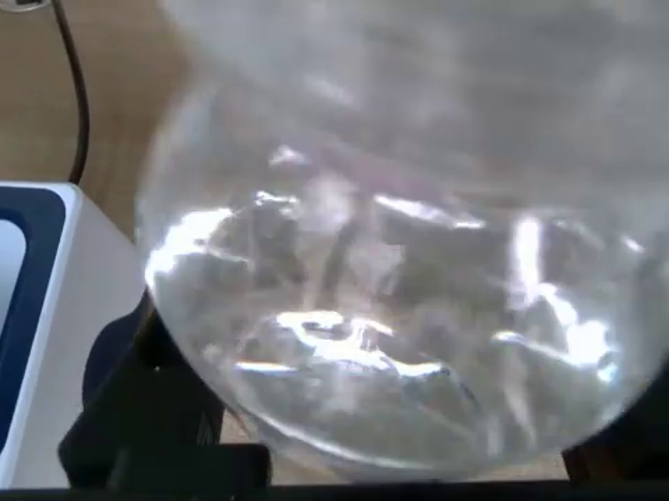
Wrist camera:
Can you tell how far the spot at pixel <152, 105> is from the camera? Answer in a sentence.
Looking through the camera, the spot at pixel <152, 105> is about 26.3 cm away.
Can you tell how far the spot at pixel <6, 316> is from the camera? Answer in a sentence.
Looking through the camera, the spot at pixel <6, 316> is about 13.6 cm away.
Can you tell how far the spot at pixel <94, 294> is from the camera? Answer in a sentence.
Looking through the camera, the spot at pixel <94, 294> is about 15.5 cm away.
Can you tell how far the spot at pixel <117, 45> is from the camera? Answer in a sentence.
Looking through the camera, the spot at pixel <117, 45> is about 28.4 cm away.
